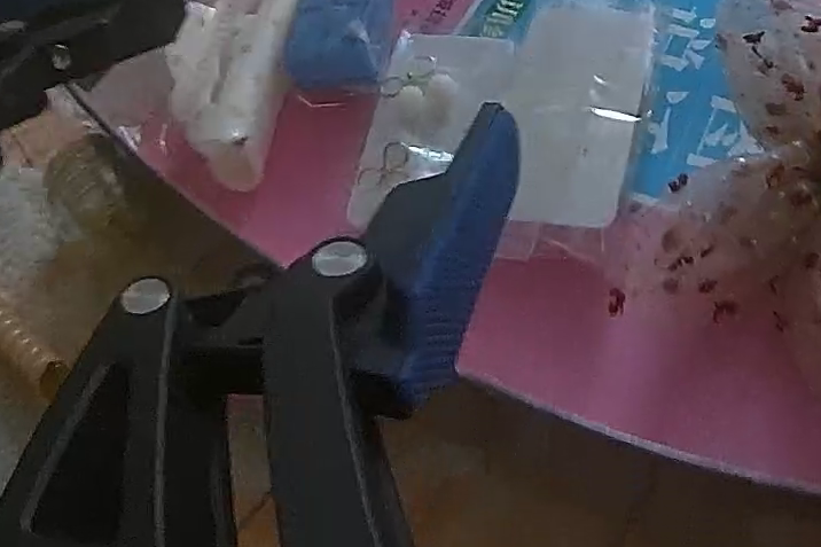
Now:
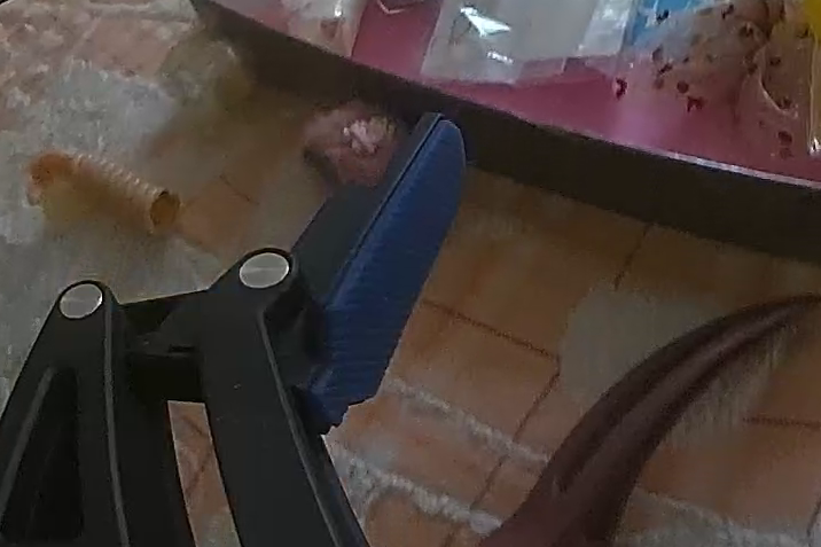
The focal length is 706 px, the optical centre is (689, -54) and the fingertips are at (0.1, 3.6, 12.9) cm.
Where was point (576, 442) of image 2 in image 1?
out of view
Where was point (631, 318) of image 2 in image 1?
out of view
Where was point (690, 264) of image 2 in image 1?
[713, 532]
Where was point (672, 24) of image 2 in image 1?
[693, 194]
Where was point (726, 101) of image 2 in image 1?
[766, 295]
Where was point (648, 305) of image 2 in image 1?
out of view
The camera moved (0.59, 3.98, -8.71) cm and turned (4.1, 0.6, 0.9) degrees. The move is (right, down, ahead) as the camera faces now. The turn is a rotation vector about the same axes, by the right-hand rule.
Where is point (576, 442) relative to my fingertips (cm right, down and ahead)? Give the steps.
In image 1: out of view, so can't triangulate
Estimated depth ≈ 13.8 cm
Right of the camera ≈ -2.7 cm
Down from the camera ≈ 12.0 cm
From the fingertips = (right, down, depth) − fingertips = (-2.7, 12.0, 13.8) − (0.1, 3.6, 12.9) = (-2.8, 8.4, 0.9) cm
Would the fingertips close on that exact spot? no
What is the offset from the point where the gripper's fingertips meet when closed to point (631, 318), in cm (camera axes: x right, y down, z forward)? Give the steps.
In image 1: out of view, so can't triangulate
Estimated depth ≈ 17.5 cm
Right of the camera ≈ -1.6 cm
Down from the camera ≈ 10.3 cm
From the fingertips = (right, down, depth) − fingertips = (-1.6, 10.3, 17.5) − (0.1, 3.6, 12.9) = (-1.7, 6.7, 4.6) cm
Would the fingertips close on that exact spot? no
